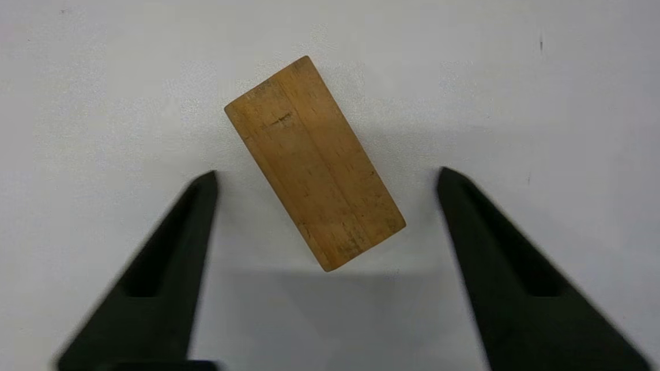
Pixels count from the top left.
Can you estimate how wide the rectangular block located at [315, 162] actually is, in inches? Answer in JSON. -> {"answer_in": 1.3}
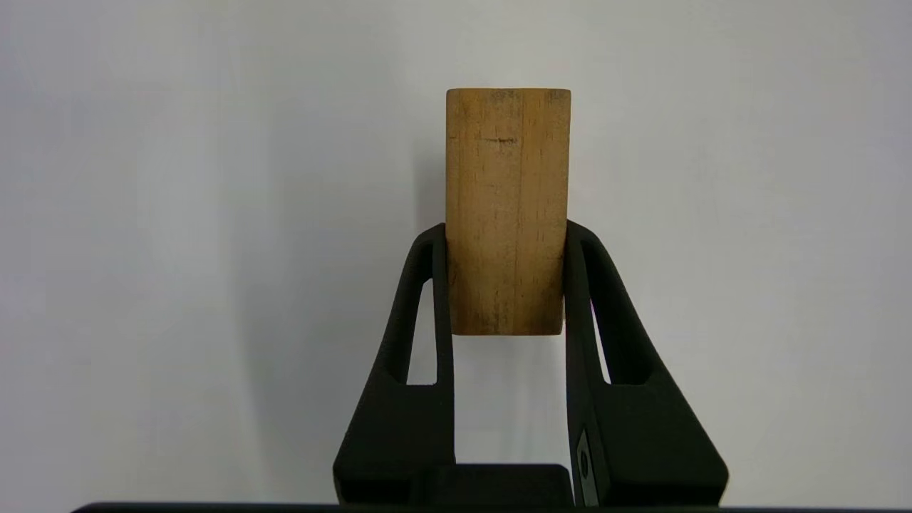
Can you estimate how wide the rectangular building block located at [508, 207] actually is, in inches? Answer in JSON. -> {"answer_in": 1.3}
